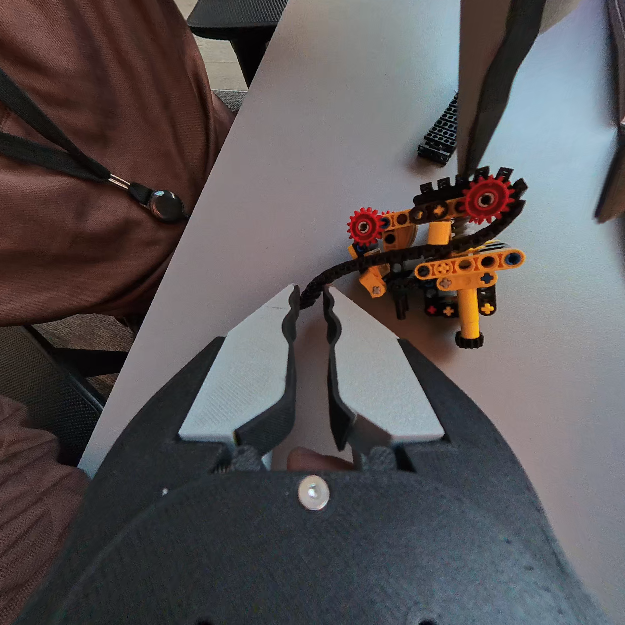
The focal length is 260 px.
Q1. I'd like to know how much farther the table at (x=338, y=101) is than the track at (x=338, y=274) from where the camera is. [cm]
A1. 7.7

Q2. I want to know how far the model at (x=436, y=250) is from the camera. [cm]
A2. 11.4

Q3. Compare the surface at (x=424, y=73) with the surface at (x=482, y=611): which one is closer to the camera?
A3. surface at (x=482, y=611)

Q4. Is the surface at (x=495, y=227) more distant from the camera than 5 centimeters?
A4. yes

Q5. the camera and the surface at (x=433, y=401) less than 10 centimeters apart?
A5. yes

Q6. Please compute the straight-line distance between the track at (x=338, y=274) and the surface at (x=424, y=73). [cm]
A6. 18.8

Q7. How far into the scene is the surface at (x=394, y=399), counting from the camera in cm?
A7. 7.3

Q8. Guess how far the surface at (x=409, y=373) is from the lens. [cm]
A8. 8.1

